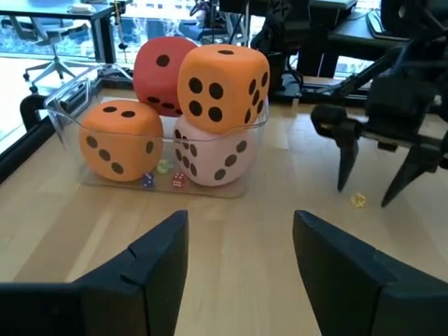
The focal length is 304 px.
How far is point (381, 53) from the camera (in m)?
0.88
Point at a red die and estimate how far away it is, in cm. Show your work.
Location: (158, 72)
Edge pixels: (152, 107), (171, 36)
Size in the image = sqrt((171 - 152)^2 + (107 - 36)^2) = 73 px
Actual size: about 9.2 cm
Depth = focal length * actual size / size in the image = 304 * 9.2 / 73 = 38.3 cm
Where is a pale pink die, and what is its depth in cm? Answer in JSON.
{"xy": [212, 153], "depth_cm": 35.4}
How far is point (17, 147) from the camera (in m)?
0.42
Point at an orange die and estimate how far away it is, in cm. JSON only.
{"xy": [222, 86], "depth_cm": 30.5}
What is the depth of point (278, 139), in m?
0.50
